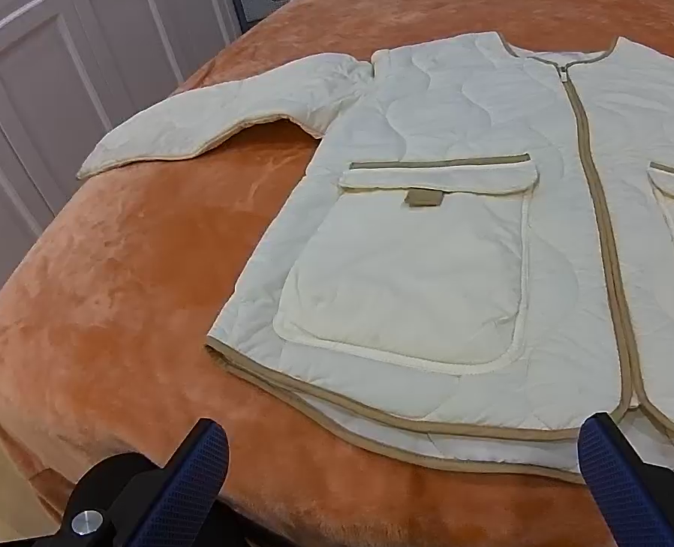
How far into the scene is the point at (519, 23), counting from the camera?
68.6cm
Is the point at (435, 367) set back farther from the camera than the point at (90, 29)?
Nope
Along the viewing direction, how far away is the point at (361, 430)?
24.9cm
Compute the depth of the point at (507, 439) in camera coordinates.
21.2cm
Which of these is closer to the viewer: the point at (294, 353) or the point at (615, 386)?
The point at (615, 386)
